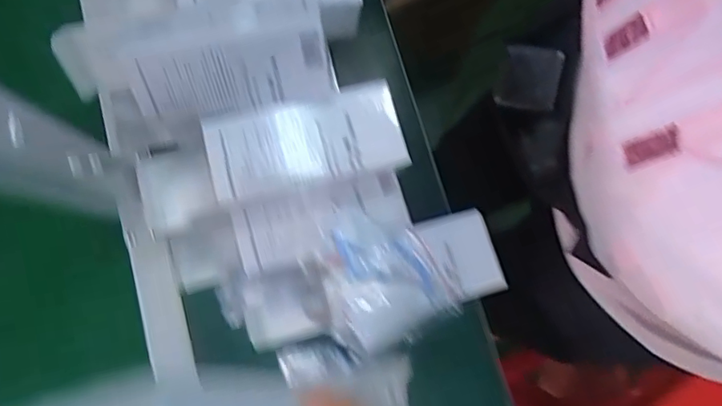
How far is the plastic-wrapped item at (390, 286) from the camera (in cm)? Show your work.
Edge pixels: (363, 215), (363, 355)
Physical size ≈ 12.7 cm
Apparent size = 355 - 215 = 140 px
Focal length ≈ 530 px
Distance from the camera = focal length × physical size / apparent size = 530 × 12.7 / 140 = 48.1 cm
